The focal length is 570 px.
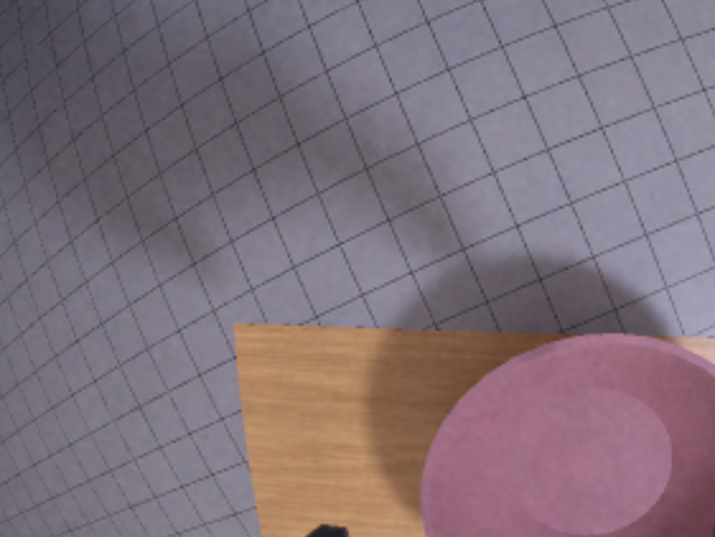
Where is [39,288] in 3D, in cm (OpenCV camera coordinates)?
(-17.0, 0.6, 27.1)

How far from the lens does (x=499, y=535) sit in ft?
0.645

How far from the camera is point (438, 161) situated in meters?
0.205

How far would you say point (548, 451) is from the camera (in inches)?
7.81

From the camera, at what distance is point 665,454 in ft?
0.605

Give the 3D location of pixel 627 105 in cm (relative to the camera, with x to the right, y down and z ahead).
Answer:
(9.4, -6.1, 18.2)

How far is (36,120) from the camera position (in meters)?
0.263

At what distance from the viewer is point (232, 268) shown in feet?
0.767

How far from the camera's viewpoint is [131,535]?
0.897 ft

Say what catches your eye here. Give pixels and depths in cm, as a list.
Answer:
- bowl [594,487]: 19.4 cm

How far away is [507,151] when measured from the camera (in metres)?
0.197
